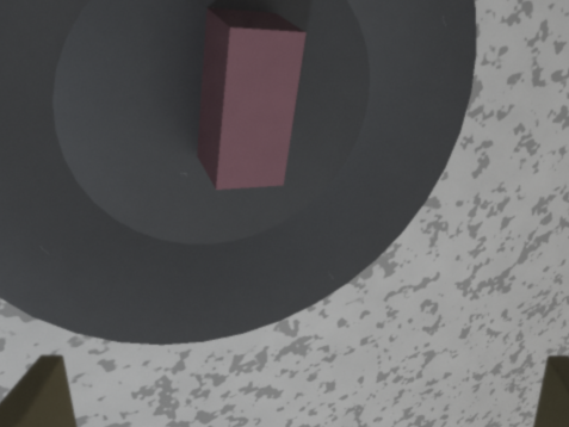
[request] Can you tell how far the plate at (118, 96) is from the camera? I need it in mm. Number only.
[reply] 245
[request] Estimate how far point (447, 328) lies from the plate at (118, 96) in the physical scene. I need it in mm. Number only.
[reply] 315
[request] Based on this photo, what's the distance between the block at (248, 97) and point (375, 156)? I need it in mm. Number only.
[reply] 106
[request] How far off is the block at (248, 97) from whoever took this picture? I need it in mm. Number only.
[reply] 230
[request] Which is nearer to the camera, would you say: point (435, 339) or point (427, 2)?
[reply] point (427, 2)
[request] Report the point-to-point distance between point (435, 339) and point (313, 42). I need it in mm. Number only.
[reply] 275
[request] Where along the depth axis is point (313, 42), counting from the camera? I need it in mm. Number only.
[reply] 265
